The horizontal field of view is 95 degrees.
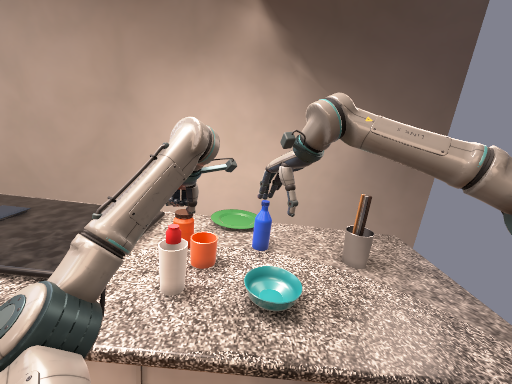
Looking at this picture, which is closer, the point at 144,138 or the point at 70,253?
the point at 70,253

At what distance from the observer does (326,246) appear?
1.043 m

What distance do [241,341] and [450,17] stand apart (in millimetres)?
1823

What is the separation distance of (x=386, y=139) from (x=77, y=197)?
5.973 ft

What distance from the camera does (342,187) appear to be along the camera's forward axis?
59.56 inches

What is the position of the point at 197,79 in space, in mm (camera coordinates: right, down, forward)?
(-338, -649, 1360)

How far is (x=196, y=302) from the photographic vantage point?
633 mm

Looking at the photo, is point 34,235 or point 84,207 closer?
point 34,235

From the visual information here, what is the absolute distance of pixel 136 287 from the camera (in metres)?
0.664

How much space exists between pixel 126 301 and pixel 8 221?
0.685 metres

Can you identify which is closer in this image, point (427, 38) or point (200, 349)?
point (200, 349)

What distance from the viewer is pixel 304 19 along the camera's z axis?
1.277m

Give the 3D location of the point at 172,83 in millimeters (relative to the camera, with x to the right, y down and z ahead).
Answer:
(-484, -629, 1367)

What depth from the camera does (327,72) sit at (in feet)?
4.404

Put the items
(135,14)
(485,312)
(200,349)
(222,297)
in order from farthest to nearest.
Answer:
(135,14)
(485,312)
(222,297)
(200,349)

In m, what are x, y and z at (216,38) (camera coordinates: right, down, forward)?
(-0.219, -0.850, 1.305)

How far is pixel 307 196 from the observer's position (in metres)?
1.531

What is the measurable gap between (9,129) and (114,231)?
70.25 inches

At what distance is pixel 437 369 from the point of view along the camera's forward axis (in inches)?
20.42

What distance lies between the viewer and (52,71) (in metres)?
1.359

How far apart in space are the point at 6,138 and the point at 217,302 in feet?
5.815

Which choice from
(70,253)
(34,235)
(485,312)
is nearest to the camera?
(70,253)

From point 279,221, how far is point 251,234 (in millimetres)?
531
